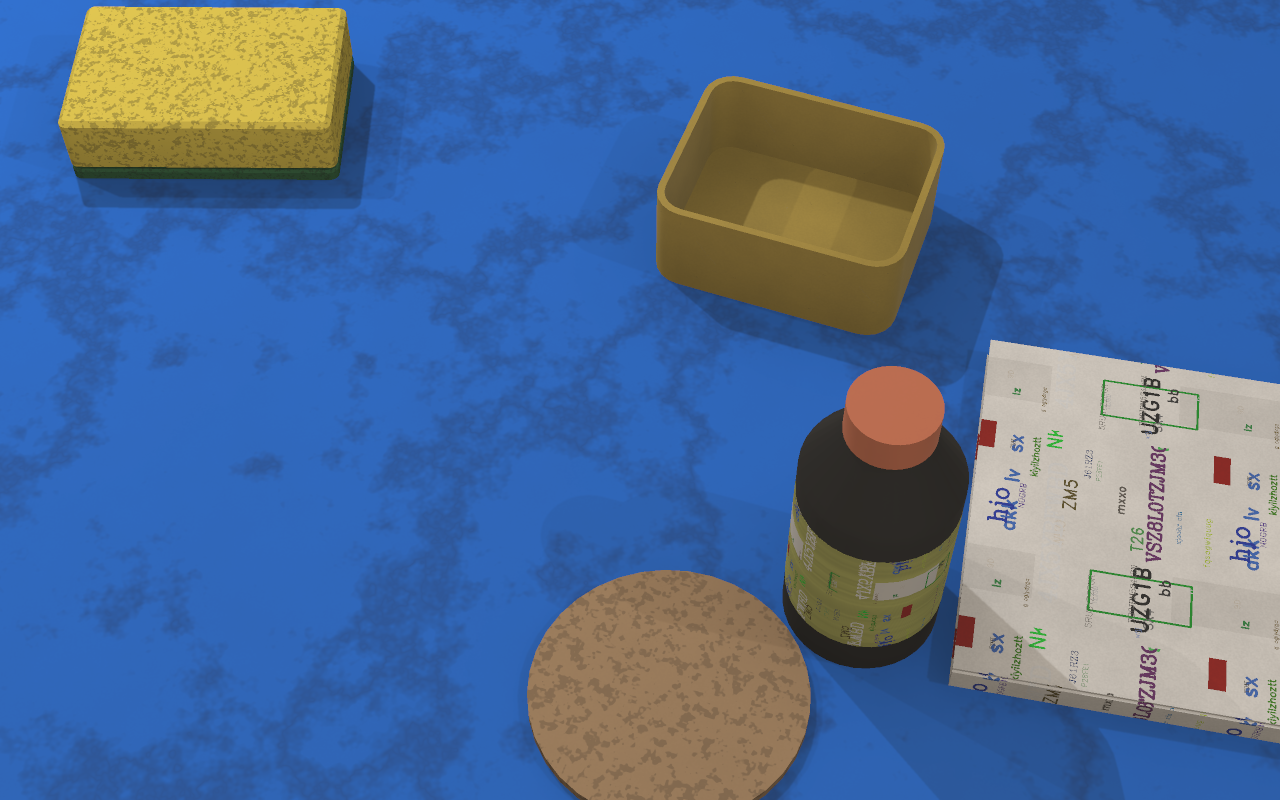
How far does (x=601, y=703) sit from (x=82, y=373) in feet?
0.81

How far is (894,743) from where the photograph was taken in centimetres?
64.6

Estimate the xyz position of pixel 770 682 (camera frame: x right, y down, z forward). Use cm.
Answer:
(4.4, 9.6, 65.5)

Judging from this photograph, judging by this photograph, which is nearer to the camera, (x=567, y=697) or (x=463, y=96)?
(x=567, y=697)

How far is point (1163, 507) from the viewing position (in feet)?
2.26

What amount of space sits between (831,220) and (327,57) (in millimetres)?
218

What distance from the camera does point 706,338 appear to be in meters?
0.75

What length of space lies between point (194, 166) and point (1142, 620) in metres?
0.41

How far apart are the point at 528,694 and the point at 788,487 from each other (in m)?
0.13

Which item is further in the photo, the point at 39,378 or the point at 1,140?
the point at 1,140

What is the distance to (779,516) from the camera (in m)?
0.70

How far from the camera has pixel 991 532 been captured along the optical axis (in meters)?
0.68

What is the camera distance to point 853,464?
0.59 m

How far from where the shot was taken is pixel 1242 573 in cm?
67.3

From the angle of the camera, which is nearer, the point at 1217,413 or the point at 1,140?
the point at 1217,413

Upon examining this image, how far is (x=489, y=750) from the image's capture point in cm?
64.4

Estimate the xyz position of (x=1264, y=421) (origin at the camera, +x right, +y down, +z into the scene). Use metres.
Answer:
(0.231, 0.008, 0.713)
